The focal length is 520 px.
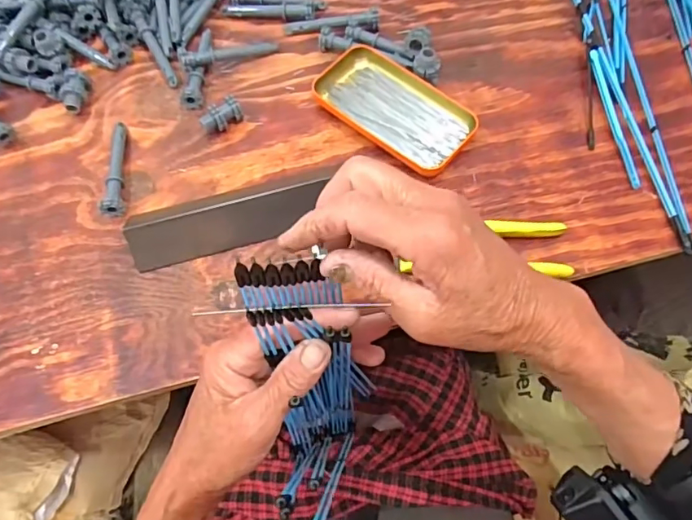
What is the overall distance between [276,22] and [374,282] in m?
0.390

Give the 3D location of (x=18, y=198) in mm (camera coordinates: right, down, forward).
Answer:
(-290, -54, 461)

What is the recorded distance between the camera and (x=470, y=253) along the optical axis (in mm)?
249

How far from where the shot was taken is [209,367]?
30.7cm

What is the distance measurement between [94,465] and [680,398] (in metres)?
0.699

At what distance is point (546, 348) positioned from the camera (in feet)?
0.873

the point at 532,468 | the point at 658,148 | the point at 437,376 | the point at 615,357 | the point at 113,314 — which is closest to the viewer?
the point at 615,357

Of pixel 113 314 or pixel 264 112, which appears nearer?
pixel 113 314

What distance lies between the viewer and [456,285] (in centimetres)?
24.9

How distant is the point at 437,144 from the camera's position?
0.463 m

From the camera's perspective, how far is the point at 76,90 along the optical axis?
1.608 feet

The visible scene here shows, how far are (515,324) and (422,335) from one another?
0.153 feet

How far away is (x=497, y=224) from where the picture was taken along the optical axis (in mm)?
432

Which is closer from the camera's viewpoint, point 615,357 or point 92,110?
point 615,357

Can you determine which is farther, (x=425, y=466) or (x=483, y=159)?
(x=425, y=466)

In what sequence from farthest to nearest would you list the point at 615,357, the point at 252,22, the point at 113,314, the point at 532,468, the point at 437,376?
1. the point at 532,468
2. the point at 437,376
3. the point at 252,22
4. the point at 113,314
5. the point at 615,357

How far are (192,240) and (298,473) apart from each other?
0.881 feet

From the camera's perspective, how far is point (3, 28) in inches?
20.01

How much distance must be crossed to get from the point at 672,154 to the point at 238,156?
393 mm

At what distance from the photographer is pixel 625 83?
0.490m

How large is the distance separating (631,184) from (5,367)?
531 mm

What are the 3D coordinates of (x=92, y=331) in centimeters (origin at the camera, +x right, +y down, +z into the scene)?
(-19.9, 5.6, 40.9)

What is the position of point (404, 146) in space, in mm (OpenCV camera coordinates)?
(52, -101, 463)
